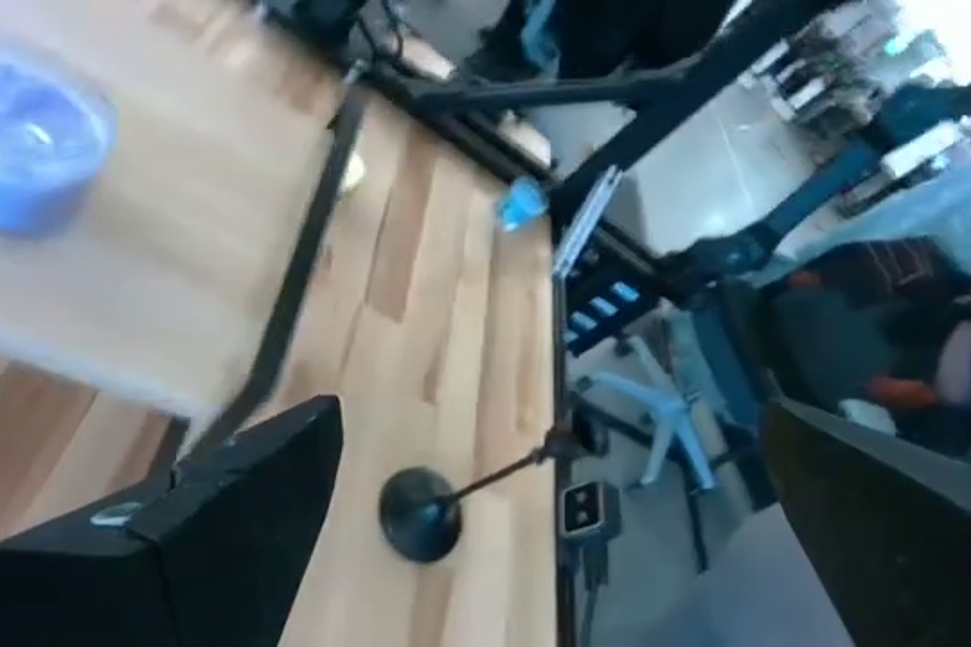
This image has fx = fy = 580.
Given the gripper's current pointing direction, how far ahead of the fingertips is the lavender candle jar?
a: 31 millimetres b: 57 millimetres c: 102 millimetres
c
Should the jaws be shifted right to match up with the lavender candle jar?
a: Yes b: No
b
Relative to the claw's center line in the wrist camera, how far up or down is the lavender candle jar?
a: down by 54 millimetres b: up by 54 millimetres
b
